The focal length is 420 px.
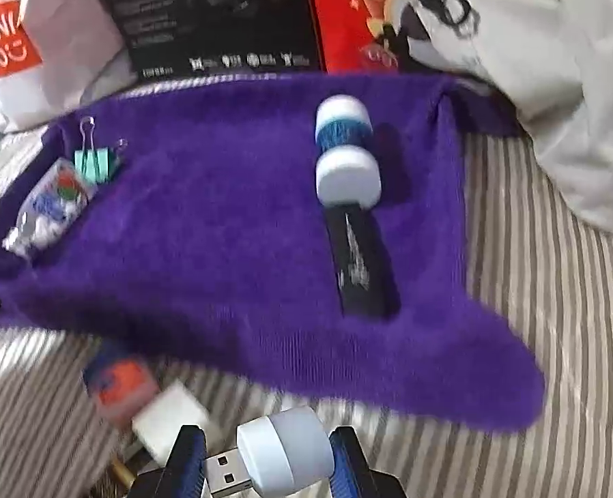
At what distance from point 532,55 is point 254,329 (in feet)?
0.677

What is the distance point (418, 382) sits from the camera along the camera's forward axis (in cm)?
15.5

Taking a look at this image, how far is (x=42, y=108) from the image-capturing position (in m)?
0.406

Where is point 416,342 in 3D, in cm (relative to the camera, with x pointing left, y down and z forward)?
(-4.1, 3.3, 15.0)

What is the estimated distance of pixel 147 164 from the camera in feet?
1.031

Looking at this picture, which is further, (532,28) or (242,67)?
(242,67)

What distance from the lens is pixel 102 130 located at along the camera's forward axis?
344 mm

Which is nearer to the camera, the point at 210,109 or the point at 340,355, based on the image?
the point at 340,355

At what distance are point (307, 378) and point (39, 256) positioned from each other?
22.1 centimetres

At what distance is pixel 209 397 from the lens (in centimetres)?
18.6

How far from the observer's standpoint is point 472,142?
28.4 centimetres

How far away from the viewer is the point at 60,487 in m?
0.160

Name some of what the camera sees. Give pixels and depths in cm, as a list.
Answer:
- USB light [281,460]: 9.6 cm

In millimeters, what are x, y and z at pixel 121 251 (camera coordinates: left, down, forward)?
(119, -2, 254)

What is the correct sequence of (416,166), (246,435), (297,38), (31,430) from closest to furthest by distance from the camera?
(246,435) < (31,430) < (416,166) < (297,38)

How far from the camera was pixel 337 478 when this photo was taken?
0.317 ft

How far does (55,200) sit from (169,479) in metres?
0.256

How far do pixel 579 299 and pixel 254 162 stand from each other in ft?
0.730
